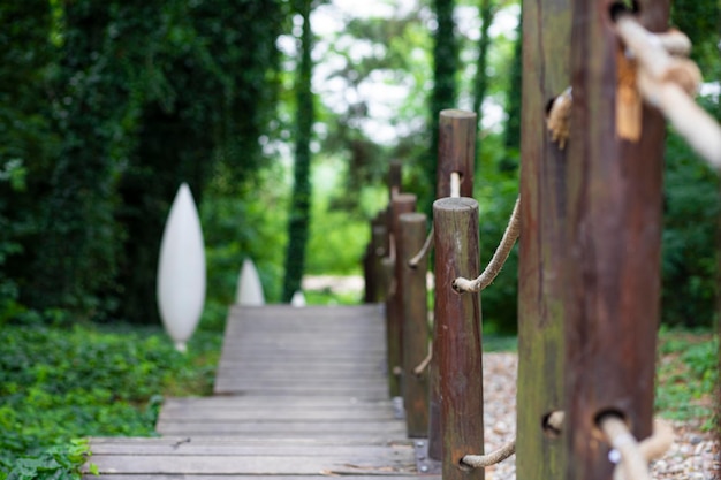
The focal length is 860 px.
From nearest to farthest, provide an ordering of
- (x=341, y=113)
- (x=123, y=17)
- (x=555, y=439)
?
1. (x=555, y=439)
2. (x=123, y=17)
3. (x=341, y=113)

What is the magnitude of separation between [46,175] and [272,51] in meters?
3.03

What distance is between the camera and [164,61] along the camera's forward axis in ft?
28.9

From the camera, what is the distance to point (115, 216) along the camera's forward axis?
32.7 feet

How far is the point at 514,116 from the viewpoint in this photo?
41.9 ft

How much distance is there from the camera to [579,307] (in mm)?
1193

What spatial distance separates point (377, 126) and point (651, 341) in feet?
47.6

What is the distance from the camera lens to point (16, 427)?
3824 millimetres

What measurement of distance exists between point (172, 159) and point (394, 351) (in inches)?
223

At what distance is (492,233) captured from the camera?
29.7 ft

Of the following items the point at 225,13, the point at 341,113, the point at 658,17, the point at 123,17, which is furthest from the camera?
the point at 341,113

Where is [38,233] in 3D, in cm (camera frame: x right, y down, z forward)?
(-316, -7, 844)

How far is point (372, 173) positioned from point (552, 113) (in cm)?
1383

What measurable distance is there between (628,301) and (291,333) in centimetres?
540

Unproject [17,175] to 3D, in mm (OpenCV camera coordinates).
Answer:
(-2476, -466, 6203)

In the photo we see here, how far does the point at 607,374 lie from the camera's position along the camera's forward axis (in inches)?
44.9

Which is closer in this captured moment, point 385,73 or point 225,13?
point 225,13

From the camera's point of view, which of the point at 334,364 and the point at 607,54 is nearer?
the point at 607,54

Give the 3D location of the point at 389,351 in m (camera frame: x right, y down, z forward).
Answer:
(0.17, 0.66, 5.04)

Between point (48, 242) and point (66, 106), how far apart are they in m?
1.26

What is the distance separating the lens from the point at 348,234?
1983 cm

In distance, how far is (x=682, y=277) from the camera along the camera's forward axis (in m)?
8.76

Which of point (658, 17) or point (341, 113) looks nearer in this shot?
point (658, 17)
